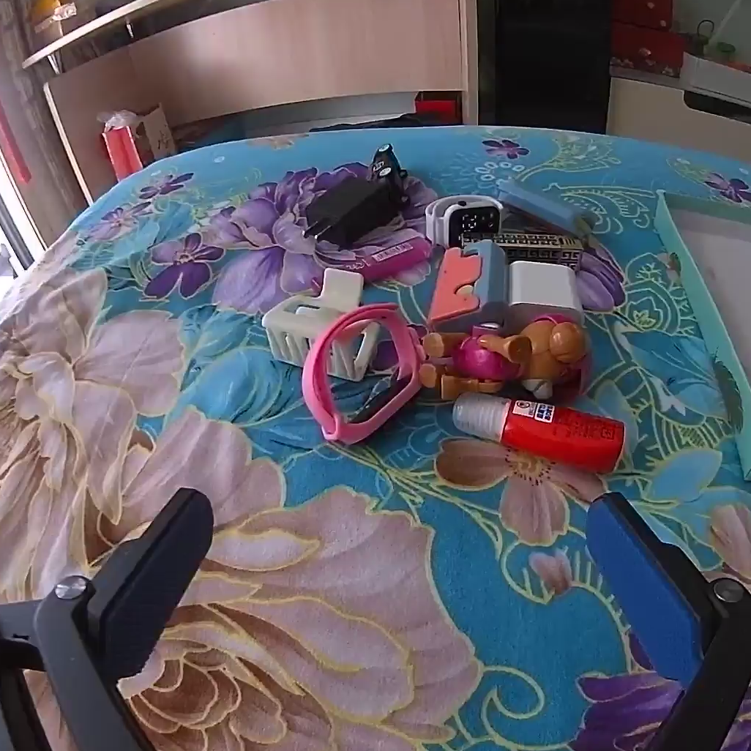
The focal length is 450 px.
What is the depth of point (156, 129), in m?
1.144
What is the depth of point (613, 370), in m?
0.217
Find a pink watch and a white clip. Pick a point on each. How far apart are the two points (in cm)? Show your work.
Pink watch: pixel (386, 401), depth ≈ 19.7 cm
White clip: pixel (292, 325), depth ≈ 21.5 cm
Offset in the image plane ≈ 5.8 cm
Depth offset = 21.5 − 19.7 = 1.8 cm
Straight-line distance = √(offset in the image plane² + depth offset²) = √(5.8² + 1.8²) = 6.1 cm
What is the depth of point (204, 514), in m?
0.101
